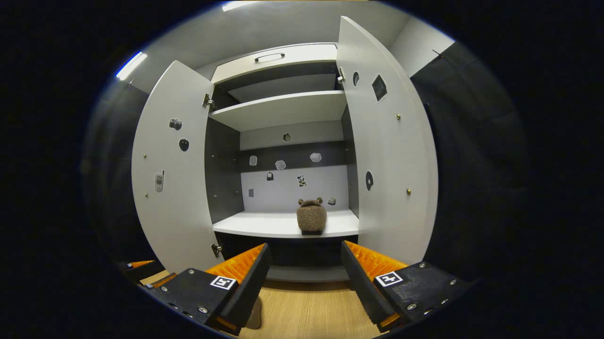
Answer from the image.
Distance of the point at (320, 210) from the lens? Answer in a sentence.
From where the picture was taken, the point at (320, 210) is about 367 mm away.
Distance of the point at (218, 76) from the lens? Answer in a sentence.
From where the picture was taken, the point at (218, 76) is about 407 mm away.
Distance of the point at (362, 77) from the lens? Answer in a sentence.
From where the picture was taken, the point at (362, 77) is about 203 mm away.
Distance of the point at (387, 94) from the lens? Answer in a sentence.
From where the picture was taken, the point at (387, 94) is about 146 mm away.
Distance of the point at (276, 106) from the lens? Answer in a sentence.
From where the picture was taken, the point at (276, 106) is about 465 mm away.
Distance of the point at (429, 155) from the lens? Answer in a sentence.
From where the picture was taken, the point at (429, 155) is about 96 mm away.
